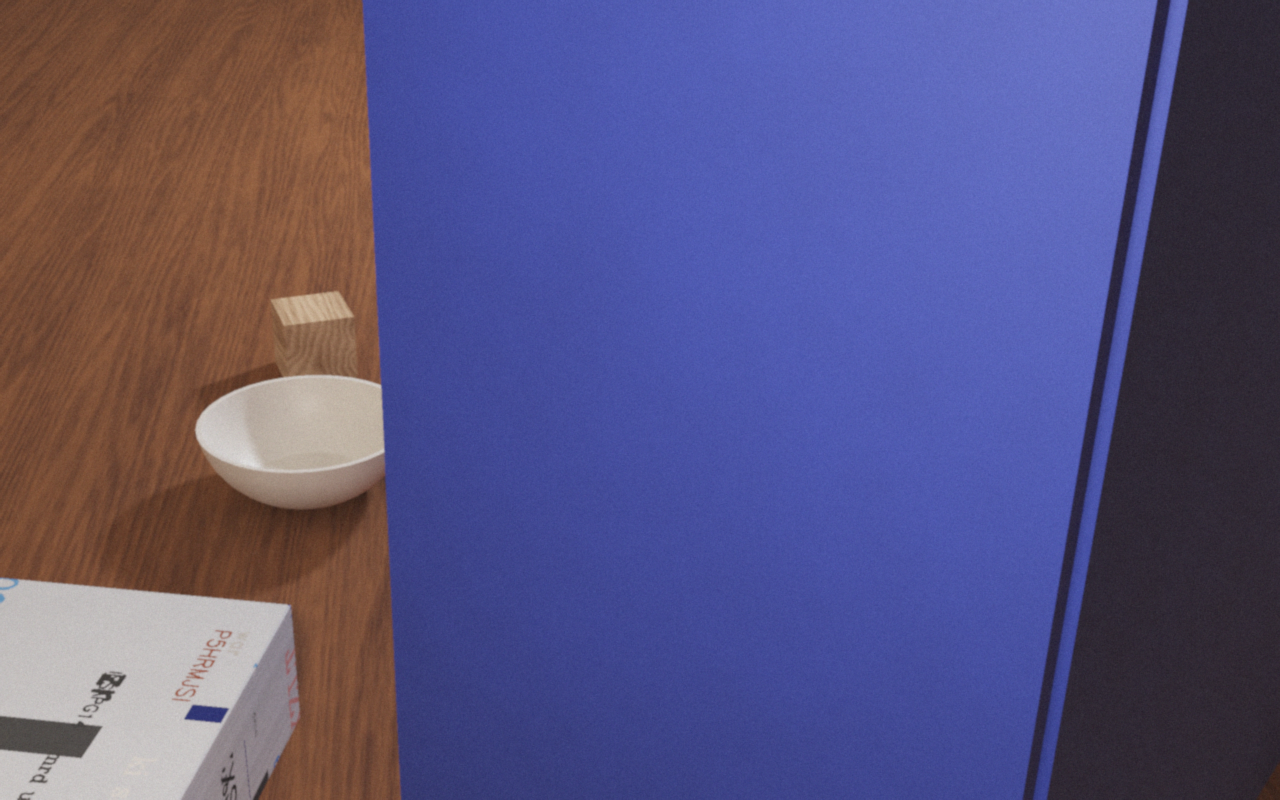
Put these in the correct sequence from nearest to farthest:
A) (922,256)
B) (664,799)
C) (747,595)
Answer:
(922,256) → (747,595) → (664,799)

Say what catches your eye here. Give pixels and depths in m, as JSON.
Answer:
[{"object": "bowl", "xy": [297, 440], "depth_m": 0.967}]

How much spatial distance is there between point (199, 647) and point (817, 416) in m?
0.372

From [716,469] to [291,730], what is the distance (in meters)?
0.367

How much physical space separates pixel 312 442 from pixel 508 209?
543mm

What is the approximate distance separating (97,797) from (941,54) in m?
0.424

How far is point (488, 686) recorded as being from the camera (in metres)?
0.534

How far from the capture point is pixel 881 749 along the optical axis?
0.439 meters

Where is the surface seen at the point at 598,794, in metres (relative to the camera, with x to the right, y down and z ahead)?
(-0.013, 0.126, 0.519)

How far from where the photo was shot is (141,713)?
645 mm

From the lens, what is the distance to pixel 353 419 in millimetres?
969

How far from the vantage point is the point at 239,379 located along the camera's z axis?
3.481 ft

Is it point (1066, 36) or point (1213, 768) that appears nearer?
point (1066, 36)

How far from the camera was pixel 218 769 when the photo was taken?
640mm

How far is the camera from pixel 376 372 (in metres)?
1.076

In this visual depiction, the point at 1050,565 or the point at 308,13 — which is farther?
the point at 308,13

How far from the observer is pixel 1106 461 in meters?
0.378

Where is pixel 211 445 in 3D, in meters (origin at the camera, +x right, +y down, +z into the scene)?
(-0.243, 0.026, 0.918)
